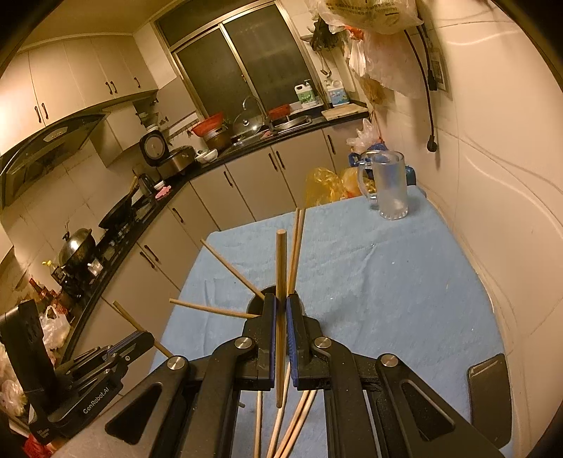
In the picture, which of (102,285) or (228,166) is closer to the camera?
(102,285)

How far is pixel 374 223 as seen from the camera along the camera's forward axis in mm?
487

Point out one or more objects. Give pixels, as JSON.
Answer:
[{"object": "frosted glass mug", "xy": [388, 189]}]

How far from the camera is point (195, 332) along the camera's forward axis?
43.6cm

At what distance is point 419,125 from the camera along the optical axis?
554mm

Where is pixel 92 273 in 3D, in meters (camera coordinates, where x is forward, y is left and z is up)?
(0.786, 0.936, -0.158)

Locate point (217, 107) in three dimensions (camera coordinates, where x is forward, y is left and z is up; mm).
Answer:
(1720, 571, 1295)

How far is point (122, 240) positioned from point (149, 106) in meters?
1.467

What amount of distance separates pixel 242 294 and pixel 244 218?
1382 millimetres

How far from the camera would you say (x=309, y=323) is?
96 mm

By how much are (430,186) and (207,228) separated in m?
1.597

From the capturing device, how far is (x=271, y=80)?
153.9 cm

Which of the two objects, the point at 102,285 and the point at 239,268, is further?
the point at 102,285

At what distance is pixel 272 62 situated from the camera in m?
1.423

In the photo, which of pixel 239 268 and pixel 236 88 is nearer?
pixel 239 268

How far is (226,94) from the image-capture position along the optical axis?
1633 mm

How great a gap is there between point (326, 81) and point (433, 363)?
189.0 cm

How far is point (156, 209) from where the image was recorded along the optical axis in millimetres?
1248
